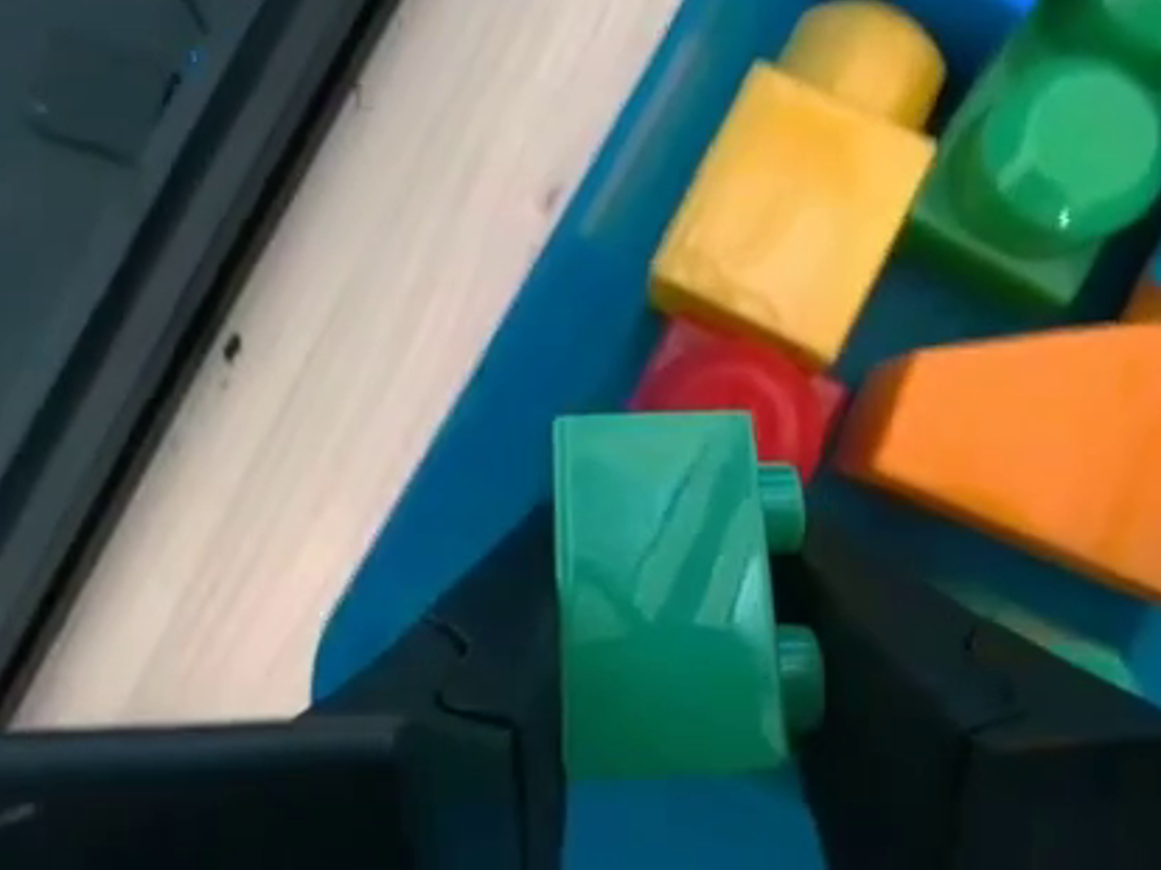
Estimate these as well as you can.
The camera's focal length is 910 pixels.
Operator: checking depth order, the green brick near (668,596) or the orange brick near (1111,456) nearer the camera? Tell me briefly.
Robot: the green brick
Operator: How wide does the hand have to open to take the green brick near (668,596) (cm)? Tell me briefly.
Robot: Close to 1.9 cm.
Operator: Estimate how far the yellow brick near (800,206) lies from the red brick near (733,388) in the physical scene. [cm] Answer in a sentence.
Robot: It comes to 2.9 cm.
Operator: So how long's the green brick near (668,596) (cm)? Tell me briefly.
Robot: Roughly 3.2 cm at its longest.
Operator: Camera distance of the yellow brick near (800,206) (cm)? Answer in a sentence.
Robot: The depth is 13.4 cm.
